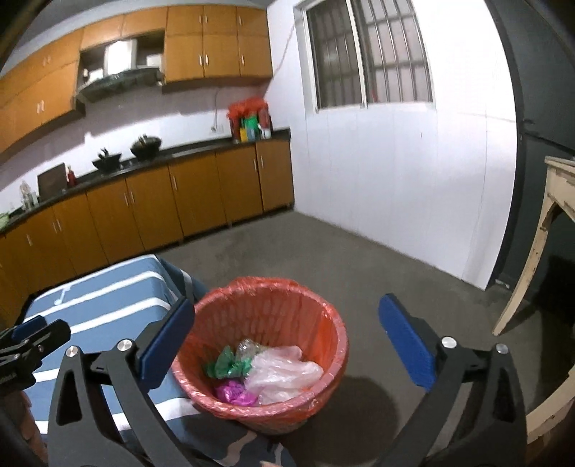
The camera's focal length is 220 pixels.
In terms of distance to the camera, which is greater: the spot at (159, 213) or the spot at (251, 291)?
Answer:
spot at (159, 213)
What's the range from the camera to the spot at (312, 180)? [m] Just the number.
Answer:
1.98
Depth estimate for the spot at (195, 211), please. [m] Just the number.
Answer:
1.78
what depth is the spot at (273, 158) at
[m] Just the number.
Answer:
2.04
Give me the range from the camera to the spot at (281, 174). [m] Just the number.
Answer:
2.15
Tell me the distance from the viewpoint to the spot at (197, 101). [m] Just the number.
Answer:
1.93
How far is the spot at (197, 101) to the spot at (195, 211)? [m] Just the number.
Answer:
1.24
